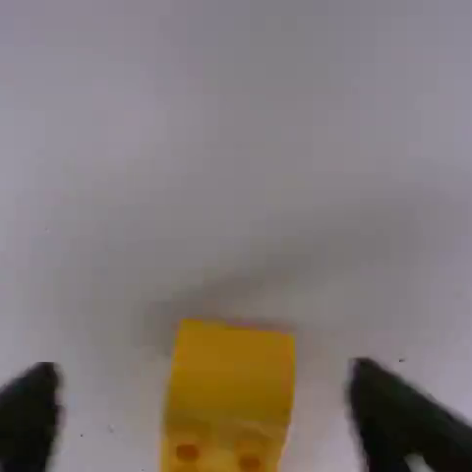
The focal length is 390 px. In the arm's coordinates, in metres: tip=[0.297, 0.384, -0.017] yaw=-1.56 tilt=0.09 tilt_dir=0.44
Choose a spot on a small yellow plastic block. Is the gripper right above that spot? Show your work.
Small yellow plastic block: at (228, 379)
Where the gripper would land: (206, 382)
Offset right in the image: about 0.005 m
Offset up in the image: about 0.002 m
Image right, in the arm's axes = (cos(yaw), sin(yaw)) = (cos(-1.56), sin(-1.56)) = (0.011, -1.000)
Image up, in the arm's axes = (-sin(yaw), cos(yaw)) = (1.000, 0.011)
Move = offset right * image right + offset up * image up = 0.005 * (0.011, -1.000) + 0.002 * (1.000, 0.011) = (0.002, -0.005) m
Goal = tip + move = (0.297, 0.384) + (0.002, -0.005) = (0.299, 0.379) m
Distance to move = sqrt(0.002^2 + (-0.005)^2) = 0.005 m
Lined up (within 0.02 m)? 0.005 < 0.02, so yes
